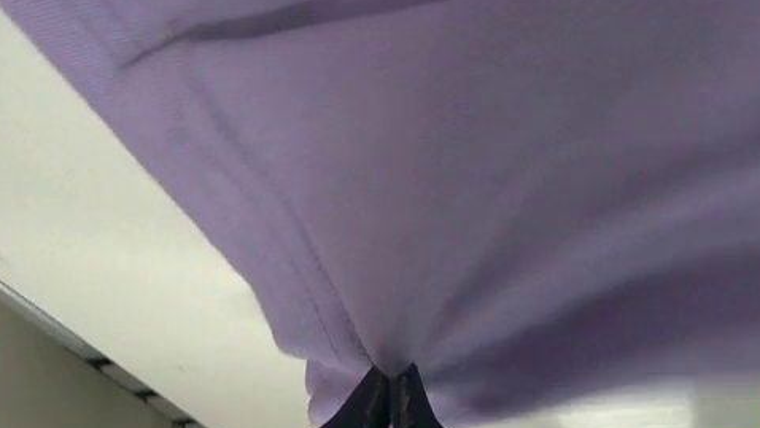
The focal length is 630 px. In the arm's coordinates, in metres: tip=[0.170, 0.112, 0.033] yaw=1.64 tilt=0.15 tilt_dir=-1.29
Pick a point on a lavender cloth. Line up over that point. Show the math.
Lavender cloth: at (547, 159)
Where the gripper would land: (406, 307)
Offset right in the image ≈ 0.028 m
Offset up in the image ≈ 0.047 m
Image right, in the arm's axes = (cos(yaw), sin(yaw)) = (cos(1.64), sin(1.64)) = (-0.069, 0.998)
Image up, in the arm's axes = (-sin(yaw), cos(yaw)) = (-0.998, -0.069)
Move = offset right * image right + offset up * image up = 0.028 * (-0.069, 0.998) + 0.047 * (-0.998, -0.069) = (-0.049, 0.025) m
New position = tip + move = (0.170, 0.112) + (-0.049, 0.025) = (0.121, 0.137) m
Length of the move = sqrt((-0.049)^2 + 0.025^2) = 0.055 m
Already lined up (within 0.02 m)? 0.055 >= 0.02, so no
